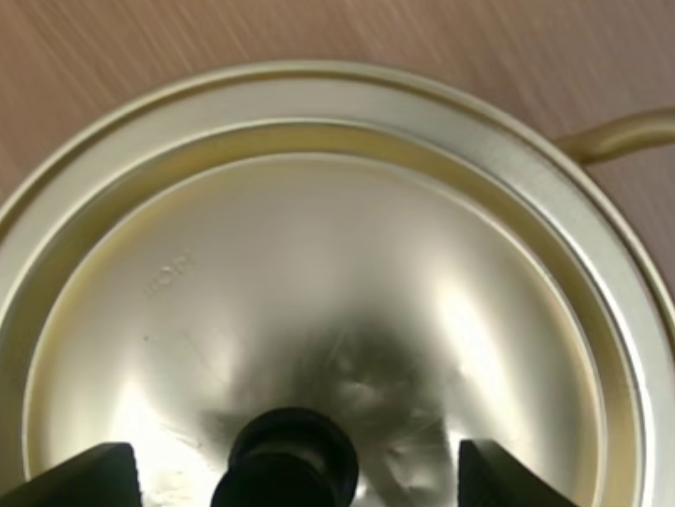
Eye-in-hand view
Is point x=185, y=497 further back in the scene than point x=520, y=482? Write 1 for yes and 0 for no. 1
Please compare point x=672, y=47 and point x=417, y=134 and say which is nearer to the camera. point x=417, y=134
How far does the camera sit from point x=426, y=471? Report lengths in mm. Leave out the unit. 142
What distance is point x=280, y=439 from the camera at? Report lengths in mm. Leave out the unit. 127
dist point x=426, y=471 to point x=69, y=434? Report lengths in mm. Leave out the unit. 82
distance from camera to point x=69, y=434? Report lengths in mm. Leave out the unit. 150
